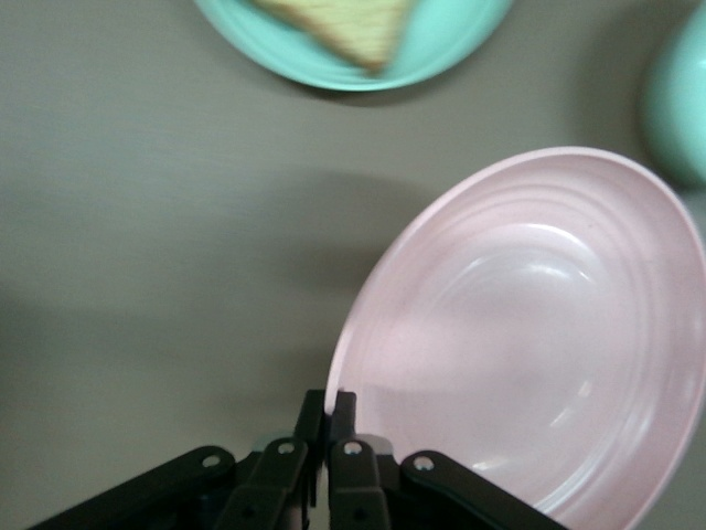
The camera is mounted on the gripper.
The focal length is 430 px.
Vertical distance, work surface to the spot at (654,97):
26 mm
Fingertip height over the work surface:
121 mm
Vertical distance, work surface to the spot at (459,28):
17 mm
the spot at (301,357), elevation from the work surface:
0 mm
